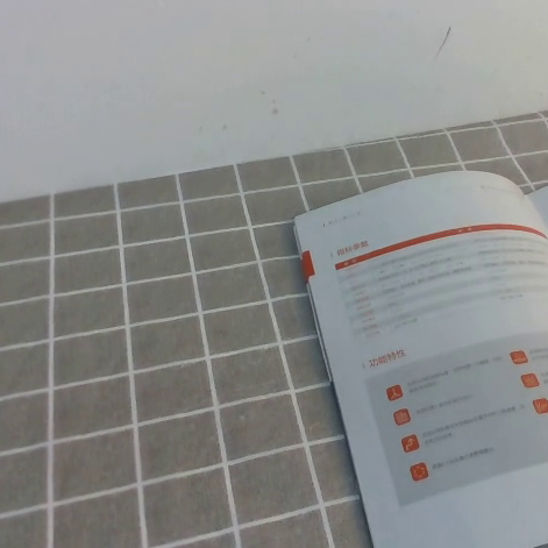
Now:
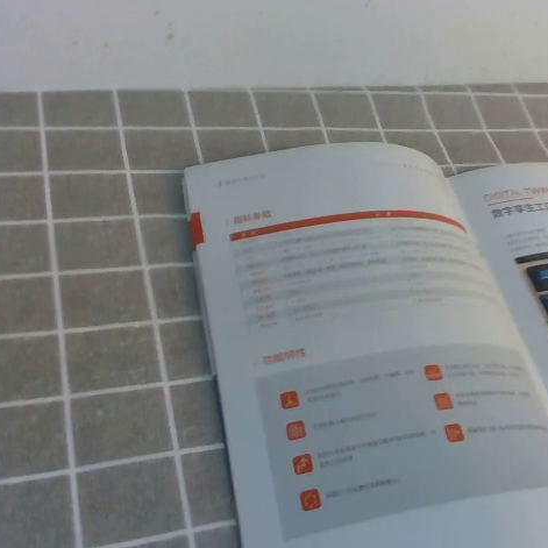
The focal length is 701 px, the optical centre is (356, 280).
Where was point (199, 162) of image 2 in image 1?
[306, 210]
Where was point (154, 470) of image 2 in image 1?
[288, 459]
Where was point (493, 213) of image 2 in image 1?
out of view
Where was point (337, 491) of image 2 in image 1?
[442, 462]
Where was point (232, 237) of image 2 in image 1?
[336, 267]
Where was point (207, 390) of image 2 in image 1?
[327, 394]
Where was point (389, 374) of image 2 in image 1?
[479, 363]
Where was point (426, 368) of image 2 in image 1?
[512, 354]
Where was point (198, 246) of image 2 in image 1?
[310, 278]
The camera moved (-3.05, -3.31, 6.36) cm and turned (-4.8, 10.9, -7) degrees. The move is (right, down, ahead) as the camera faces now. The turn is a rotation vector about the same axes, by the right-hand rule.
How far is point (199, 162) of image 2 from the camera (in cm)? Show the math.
In image 1: (306, 210)
Lens distortion: small
With the camera's turn undone = (306, 210) rotated by (4.8, -10.9, 7) degrees = (180, 133)
Shift in y = 133 - 162 = -29 px
Pixels from centre = 133 - 280 = -147 px
Depth = (focal length · move down - pixels from centre · move ahead) / shift = (701 · (-3.31) - (-147) · 6.36) / (-29) = (-2320.31 - (-934.92)) / (-29) = -1385.39 / (-29) = 47.8 cm
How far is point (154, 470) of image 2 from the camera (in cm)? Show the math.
In image 1: (288, 459)
Lens distortion: small
With the camera's turn undone = (288, 459) rotated by (4.8, -10.9, 7) degrees = (133, 385)
Shift in y = 385 - 470 = -85 px
Pixels from centre = 385 - 280 = 105 px
Depth = (focal length · move down - pixels from centre · move ahead) / shift = (701 · (-3.31) - 105 · 6.36) / (-85) = (-2320.31 - 667.8) / (-85) = -2988.11 / (-85) = 35.2 cm
